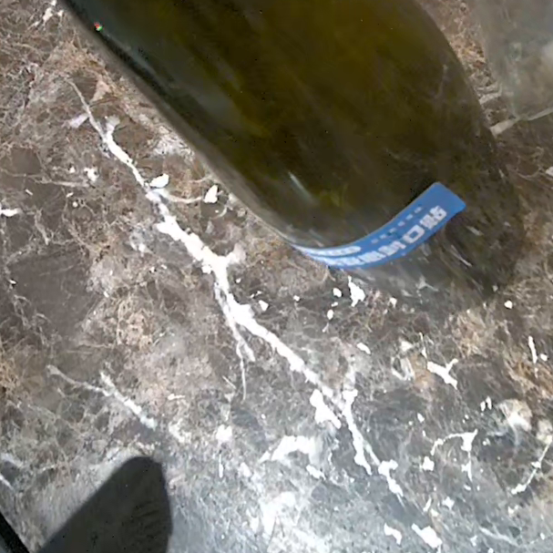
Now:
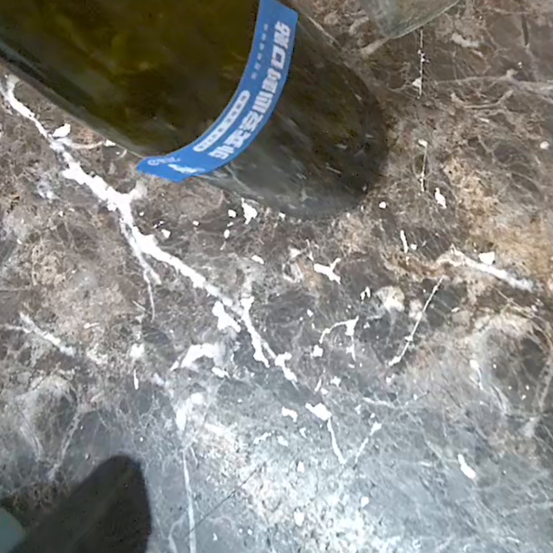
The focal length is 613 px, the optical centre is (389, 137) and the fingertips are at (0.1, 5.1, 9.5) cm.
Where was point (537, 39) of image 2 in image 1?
out of view
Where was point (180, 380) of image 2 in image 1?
[270, 474]
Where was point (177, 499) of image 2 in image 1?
out of view
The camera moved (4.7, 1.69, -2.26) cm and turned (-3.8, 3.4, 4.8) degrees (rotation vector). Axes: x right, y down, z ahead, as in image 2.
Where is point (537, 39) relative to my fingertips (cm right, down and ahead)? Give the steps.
In image 1: out of view, so can't triangulate
Estimated depth: about 31.5 cm
Right of the camera: about 7.6 cm
Down from the camera: about -4.7 cm
From the fingertips = (right, down, depth) - fingertips = (7.6, -4.7, 31.5) - (0.1, 5.1, 9.5) = (7.5, -9.8, 22.0) cm
Between the fingers? no
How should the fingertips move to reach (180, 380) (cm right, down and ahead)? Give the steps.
In image 1: (270, 474)
Lens distortion: small
Without the rotation = (270, 474) rotated by (3.8, -3.4, -4.8) degrees = (263, 436)
Parallax in x = 263 - 180 = 83 px
Pixels from centre = 263 - 389 = -126 px
Depth = (focal length * move right - pixels from centre * move ahead) / parallax = (613 * 4.7 - (-126) * (-2.26)) / 83 = (2881.1 - 284.76) / 83 = 2596.34 / 83 = 31.3 cm
Right of the camera: about -10.7 cm
Down from the camera: about 11.6 cm
From the fingertips = (right, down, depth) - fingertips = (-10.7, 11.6, 31.3) - (0.1, 5.1, 9.5) = (-10.8, 6.5, 21.8) cm
Between the fingers? no
